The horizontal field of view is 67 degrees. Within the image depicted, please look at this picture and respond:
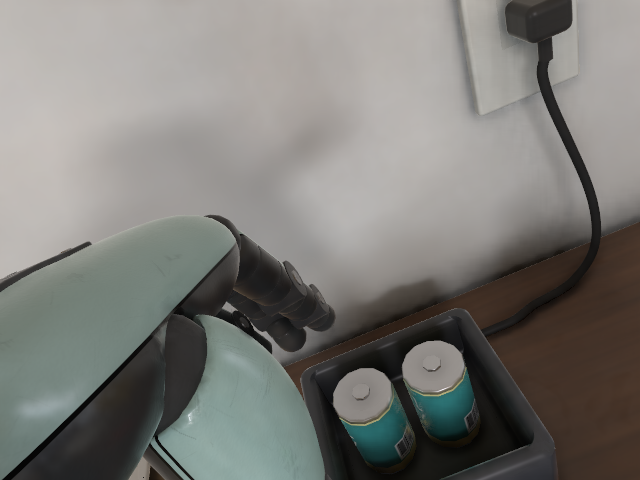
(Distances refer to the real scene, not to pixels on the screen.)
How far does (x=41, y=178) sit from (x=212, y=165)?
101 millimetres

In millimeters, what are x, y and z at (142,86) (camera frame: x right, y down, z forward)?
(-100, -86, 271)

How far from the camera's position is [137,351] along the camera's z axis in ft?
0.244

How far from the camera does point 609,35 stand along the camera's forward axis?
0.308 metres

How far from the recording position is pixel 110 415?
0.066 metres

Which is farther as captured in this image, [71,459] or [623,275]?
[623,275]

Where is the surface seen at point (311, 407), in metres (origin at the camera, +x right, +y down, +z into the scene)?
(-0.005, 0.099, 0.285)

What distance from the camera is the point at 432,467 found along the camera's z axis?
0.270 m

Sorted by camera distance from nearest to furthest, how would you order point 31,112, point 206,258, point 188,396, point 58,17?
1. point 188,396
2. point 206,258
3. point 58,17
4. point 31,112

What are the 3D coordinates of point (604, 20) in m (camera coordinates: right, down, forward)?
(0.179, -0.138, 0.302)

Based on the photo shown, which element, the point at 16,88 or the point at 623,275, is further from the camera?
the point at 623,275

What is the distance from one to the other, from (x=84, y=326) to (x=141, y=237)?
0.114 feet

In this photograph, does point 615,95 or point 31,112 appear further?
point 615,95

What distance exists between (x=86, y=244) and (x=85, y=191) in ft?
0.722

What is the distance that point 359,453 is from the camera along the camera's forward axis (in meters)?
0.291

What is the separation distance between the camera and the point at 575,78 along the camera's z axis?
12.59 inches

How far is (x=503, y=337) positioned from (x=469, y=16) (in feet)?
0.720

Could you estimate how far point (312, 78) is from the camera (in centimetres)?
28.7

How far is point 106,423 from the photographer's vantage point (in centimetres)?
6.5

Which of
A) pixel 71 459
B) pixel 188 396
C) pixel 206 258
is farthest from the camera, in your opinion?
pixel 206 258

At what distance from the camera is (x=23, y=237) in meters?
0.306

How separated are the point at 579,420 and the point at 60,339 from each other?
311 mm

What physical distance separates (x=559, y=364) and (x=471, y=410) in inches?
3.99
